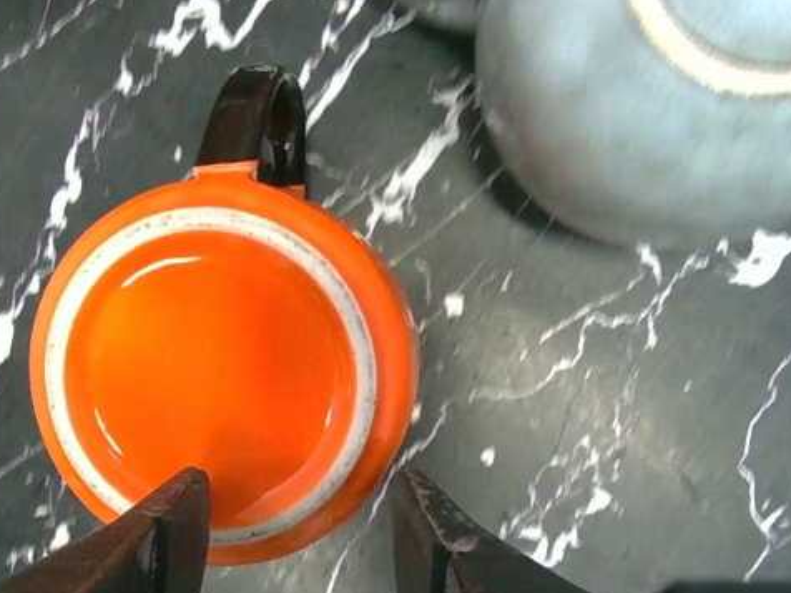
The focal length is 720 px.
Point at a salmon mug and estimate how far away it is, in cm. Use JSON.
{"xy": [223, 338], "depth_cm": 14.9}
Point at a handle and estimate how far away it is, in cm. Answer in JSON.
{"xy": [253, 142], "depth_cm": 15.2}
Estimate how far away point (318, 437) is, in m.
0.148
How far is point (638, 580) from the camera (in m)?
0.227
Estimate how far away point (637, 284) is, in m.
0.217
